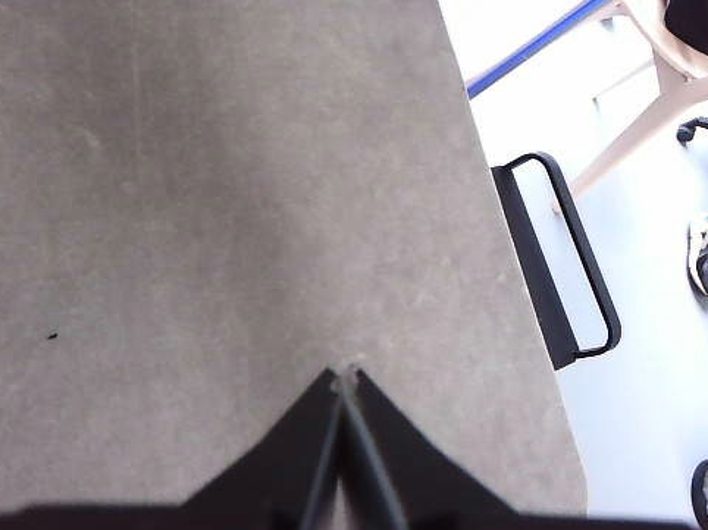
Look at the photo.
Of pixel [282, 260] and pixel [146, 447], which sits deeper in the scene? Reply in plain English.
Of pixel [282, 260] and pixel [146, 447], the more remote from the camera is pixel [282, 260].
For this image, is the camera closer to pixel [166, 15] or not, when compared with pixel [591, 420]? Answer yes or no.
yes
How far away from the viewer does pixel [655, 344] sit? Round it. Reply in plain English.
Pixel [655, 344] lies at roughly 190 cm from the camera.
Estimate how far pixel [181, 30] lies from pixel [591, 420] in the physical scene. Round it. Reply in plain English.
Going straight from pixel [591, 420] to pixel [181, 30] covers 152 cm.
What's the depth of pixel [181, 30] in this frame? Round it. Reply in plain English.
The camera's distance to pixel [181, 30] comes out to 45 cm.
